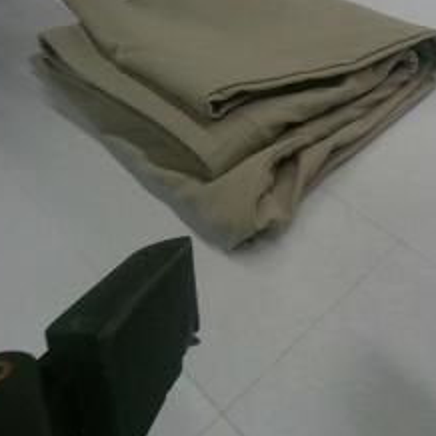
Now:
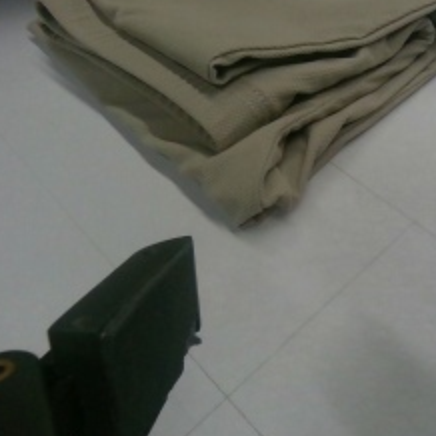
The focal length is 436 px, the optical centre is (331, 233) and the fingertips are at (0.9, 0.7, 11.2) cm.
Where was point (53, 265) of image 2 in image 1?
[50, 284]
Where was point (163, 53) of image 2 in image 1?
[161, 86]
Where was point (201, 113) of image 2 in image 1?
[197, 143]
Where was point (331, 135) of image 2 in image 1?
[319, 160]
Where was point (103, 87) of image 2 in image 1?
[102, 117]
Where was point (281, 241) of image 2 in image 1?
[272, 262]
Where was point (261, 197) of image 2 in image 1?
[253, 220]
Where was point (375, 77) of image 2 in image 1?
[361, 104]
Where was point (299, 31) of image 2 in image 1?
[291, 61]
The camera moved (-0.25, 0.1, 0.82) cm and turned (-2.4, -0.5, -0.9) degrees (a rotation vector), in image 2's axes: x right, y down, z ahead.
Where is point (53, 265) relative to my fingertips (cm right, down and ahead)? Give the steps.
In image 1: (50, 284)
Lens distortion: small
With the camera's turn undone = (50, 284) rotated by (2.4, 0.5, 0.9) degrees = (56, 261)
Shift in y = 261 − 265 = -4 px, too small to triangulate
Depth by eye ≈ 16.1 cm
Right of the camera = (x − centre x) × depth ÷ focal length = (53 − 331) × 16.1 ÷ 436 = -10.3 cm
Down from the camera = (y − centre y) × depth ÷ focal length = (265 − 233) × 16.1 ÷ 436 = 1.2 cm
From the fingertips = (right, down, depth) − fingertips = (-10.3, 1.2, 16.1) − (0.9, 0.7, 11.2) = (-11.2, 0.5, 4.9) cm
If I closed now, would that point be between the fingertips? no
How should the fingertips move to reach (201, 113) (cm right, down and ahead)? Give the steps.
In image 1: (197, 143)
Lens distortion: small
With the camera's turn undone = (197, 143) rotated by (2.4, 0.5, 0.9) degrees = (201, 122)
Shift in y = 122 − 113 = 9 px, too small to triangulate
Depth by eye ≈ 15.9 cm
Right of the camera = (x − centre x) × depth ÷ focal length = (201 − 331) × 15.9 ÷ 436 = -4.7 cm
Down from the camera = (y − centre y) × depth ÷ focal length = (113 − 233) × 15.9 ÷ 436 = -4.4 cm
From the fingertips = (right, down, depth) − fingertips = (-4.7, -4.4, 15.9) − (0.9, 0.7, 11.2) = (-5.6, -5.1, 4.7) cm
If I closed now, would that point be between the fingertips? no
